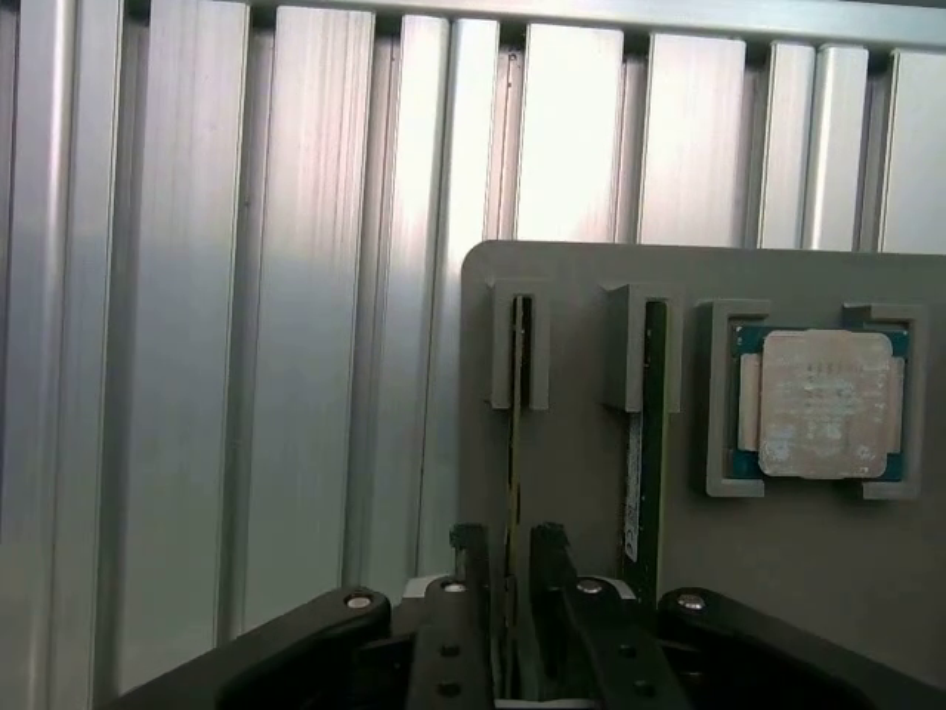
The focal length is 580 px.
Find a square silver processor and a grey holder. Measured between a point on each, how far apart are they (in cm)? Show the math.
Square silver processor: pixel (822, 404), depth ≈ 16.8 cm
Grey holder: pixel (578, 488), depth ≈ 18.0 cm
Offset across the image ≈ 7.4 cm
Depth offset = 18.0 - 16.8 = 1.2 cm
Distance = √(offset across the image² + depth offset²) = √(7.4² + 1.2²) = 7.5 cm
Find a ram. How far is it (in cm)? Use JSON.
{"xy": [515, 429], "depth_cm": 15.6}
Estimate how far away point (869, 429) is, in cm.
16.9
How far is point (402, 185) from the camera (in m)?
0.187
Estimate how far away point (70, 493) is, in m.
0.187
